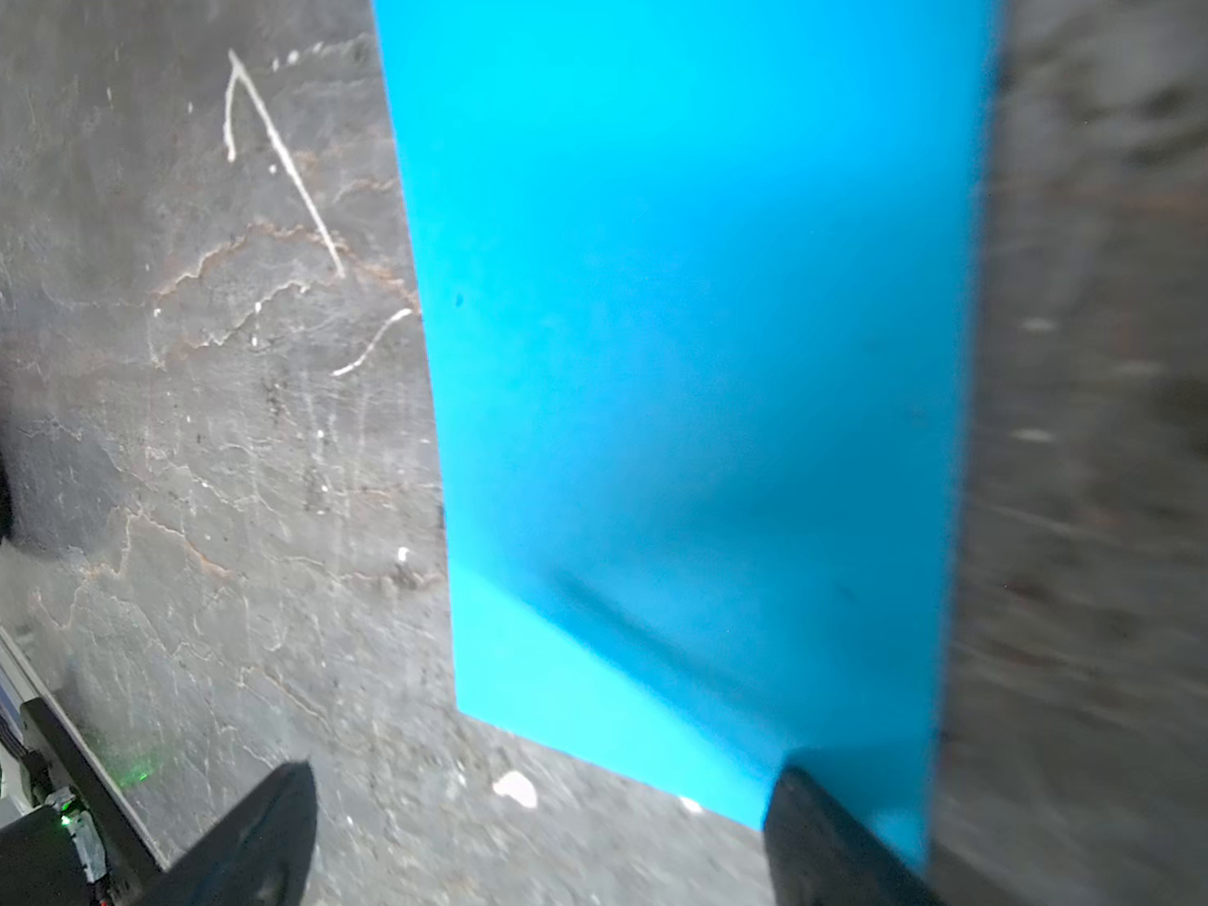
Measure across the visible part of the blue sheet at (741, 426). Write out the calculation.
Physical size ≈ 9.7 cm
Endpoints: (438, 426), (960, 426)
Apparent size = 960 - 438 = 522 px
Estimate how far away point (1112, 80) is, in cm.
6.3
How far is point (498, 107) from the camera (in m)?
0.106
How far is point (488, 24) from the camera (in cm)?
10.4
